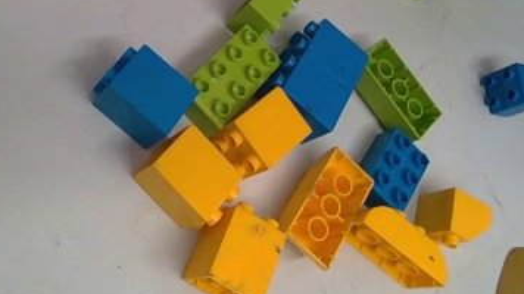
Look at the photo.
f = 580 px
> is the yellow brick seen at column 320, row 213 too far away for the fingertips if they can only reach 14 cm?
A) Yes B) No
A) Yes
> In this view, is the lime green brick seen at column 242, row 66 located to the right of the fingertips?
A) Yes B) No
A) Yes
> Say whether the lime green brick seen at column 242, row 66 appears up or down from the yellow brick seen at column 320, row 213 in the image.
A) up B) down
A) up
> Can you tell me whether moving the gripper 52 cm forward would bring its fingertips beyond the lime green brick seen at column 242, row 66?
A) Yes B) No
A) Yes
